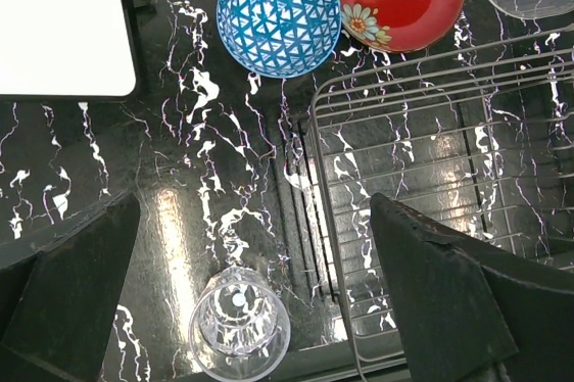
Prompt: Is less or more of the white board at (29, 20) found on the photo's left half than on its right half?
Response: More.

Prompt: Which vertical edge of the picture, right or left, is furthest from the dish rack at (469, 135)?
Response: Left.

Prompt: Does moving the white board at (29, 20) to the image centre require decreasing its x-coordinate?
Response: No.

